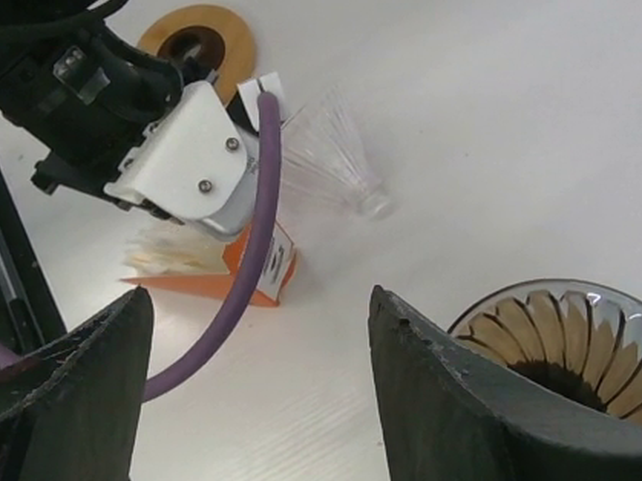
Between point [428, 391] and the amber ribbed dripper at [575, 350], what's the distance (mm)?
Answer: 212 mm
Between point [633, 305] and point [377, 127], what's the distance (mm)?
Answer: 301 mm
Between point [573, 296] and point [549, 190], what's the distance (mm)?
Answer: 233 mm
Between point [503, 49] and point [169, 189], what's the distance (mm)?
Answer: 390 mm
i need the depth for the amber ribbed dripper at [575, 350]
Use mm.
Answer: 284 mm
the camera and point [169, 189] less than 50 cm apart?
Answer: yes
